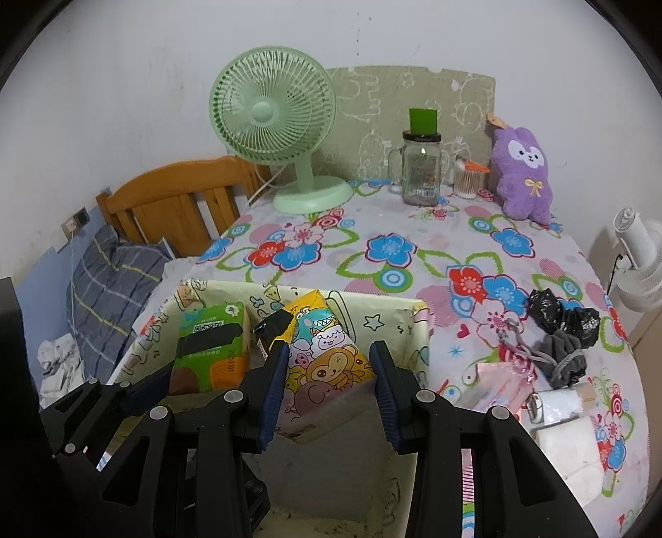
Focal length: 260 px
**Say how far the spot at 425,347 is from the spot at 423,365. Give it in inches. Reply in plain English.**
The Euclidean distance from the spot at 425,347 to the spot at 423,365 measures 0.5 inches.

**I'm trying to figure out if the spot at 287,196 or the spot at 425,347 is closer to the camera. Which? Reply in plain English.**
Comparing the spot at 287,196 and the spot at 425,347, the smaller distance from the camera belongs to the spot at 425,347.

**What's the range from the camera to the spot at 486,223? Give it in inches. Reply in plain English.**
Looking through the camera, the spot at 486,223 is about 15.3 inches away.

